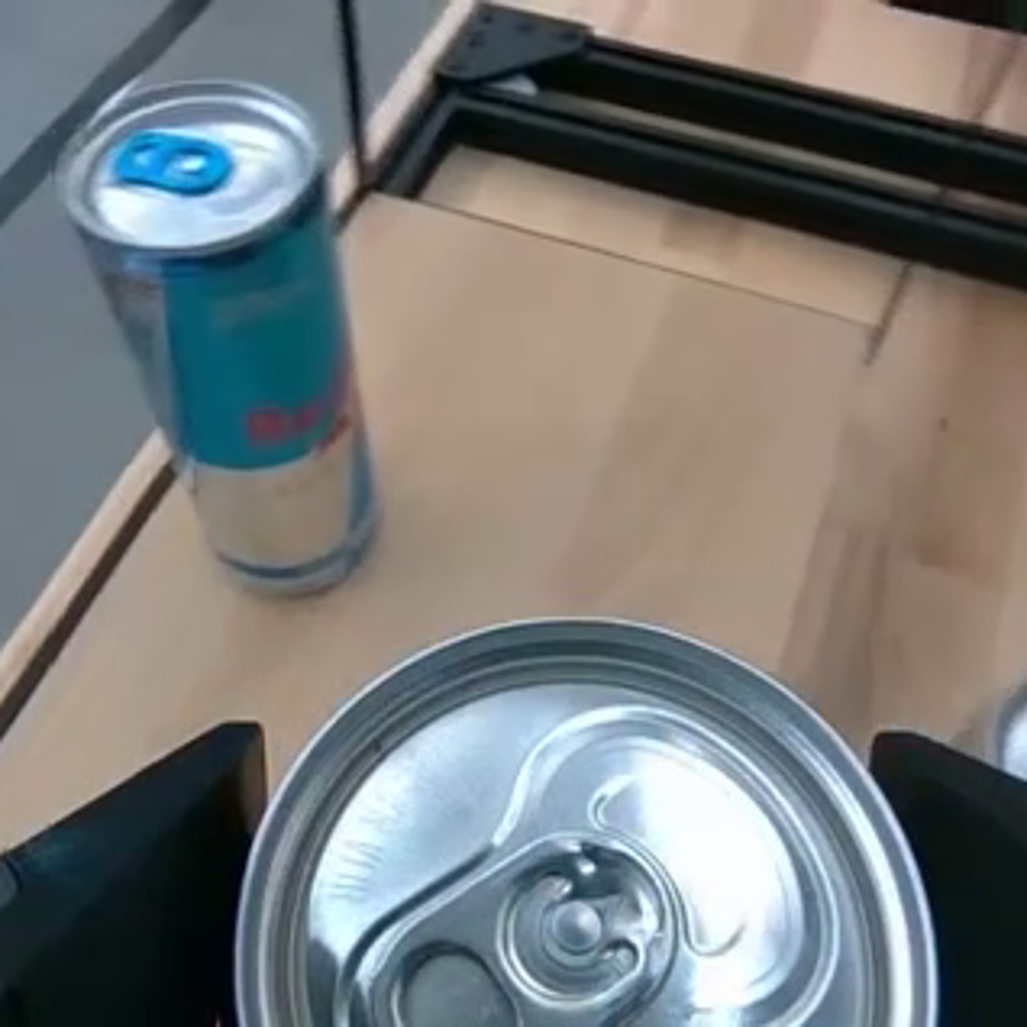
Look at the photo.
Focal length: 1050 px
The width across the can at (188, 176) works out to 47 mm.
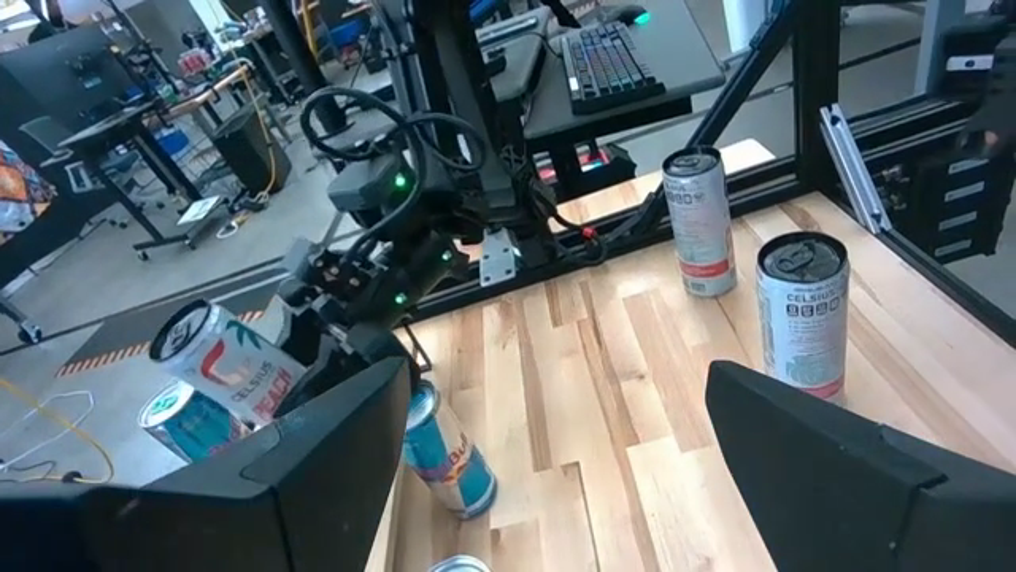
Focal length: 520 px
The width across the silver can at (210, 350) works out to 55 mm.
